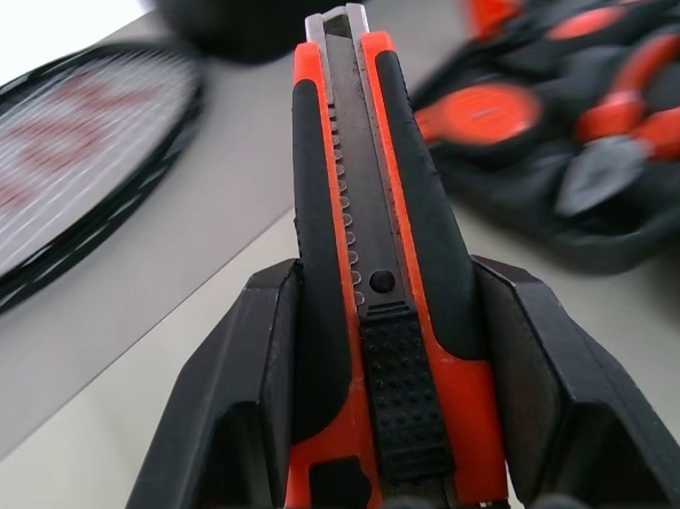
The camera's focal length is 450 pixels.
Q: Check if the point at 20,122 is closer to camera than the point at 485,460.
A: no
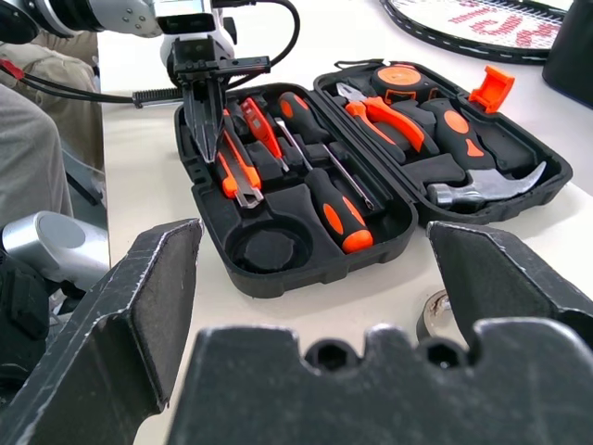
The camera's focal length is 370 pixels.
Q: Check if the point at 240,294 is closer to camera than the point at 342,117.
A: yes
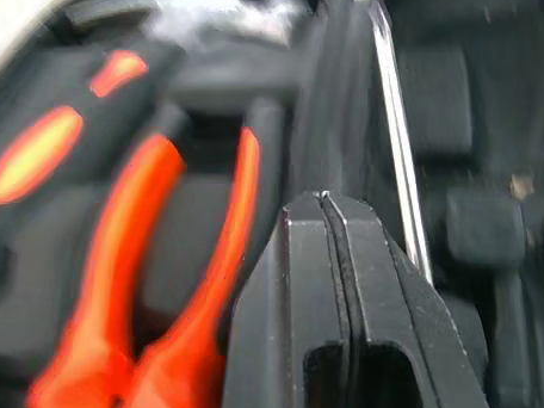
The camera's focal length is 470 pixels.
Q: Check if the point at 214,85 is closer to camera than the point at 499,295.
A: no
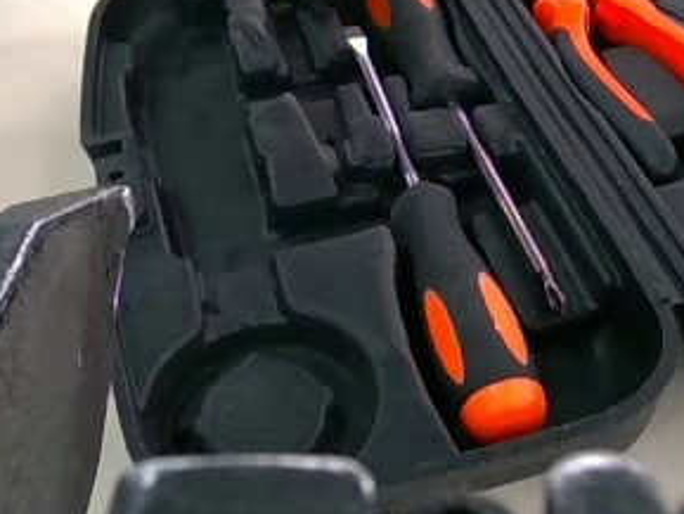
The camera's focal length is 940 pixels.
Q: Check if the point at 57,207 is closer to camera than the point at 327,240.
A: yes
